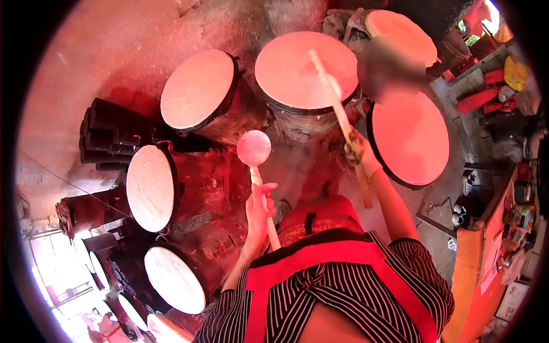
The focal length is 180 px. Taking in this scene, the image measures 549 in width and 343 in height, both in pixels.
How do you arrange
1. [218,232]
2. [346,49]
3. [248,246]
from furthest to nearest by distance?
[218,232] → [346,49] → [248,246]

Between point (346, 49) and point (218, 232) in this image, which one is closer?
point (346, 49)

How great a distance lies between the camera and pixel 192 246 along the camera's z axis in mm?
733

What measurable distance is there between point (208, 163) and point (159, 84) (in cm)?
78.7

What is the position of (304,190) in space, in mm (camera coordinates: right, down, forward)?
(149, 116, 1398)

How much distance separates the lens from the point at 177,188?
23.41 inches

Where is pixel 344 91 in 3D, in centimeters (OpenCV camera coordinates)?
(19.8, -28.1, 51.5)

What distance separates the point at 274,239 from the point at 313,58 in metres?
0.590

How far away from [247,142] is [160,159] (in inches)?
16.37

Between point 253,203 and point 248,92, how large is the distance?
0.584 meters

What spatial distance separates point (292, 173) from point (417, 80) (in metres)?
1.131

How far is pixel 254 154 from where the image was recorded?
48.9cm

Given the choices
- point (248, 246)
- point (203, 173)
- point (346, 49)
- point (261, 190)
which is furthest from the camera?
point (203, 173)

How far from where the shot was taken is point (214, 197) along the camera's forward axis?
951mm

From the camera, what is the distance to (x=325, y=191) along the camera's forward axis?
1.297m

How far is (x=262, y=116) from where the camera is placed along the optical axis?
3.300ft

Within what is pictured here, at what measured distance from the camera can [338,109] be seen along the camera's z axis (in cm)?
51.2

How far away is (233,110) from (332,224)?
1.870ft

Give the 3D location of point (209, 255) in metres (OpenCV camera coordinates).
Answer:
(-0.380, 0.398, 0.764)

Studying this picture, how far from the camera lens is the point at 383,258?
0.226m

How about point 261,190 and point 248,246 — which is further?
point 261,190

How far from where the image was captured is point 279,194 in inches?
57.65
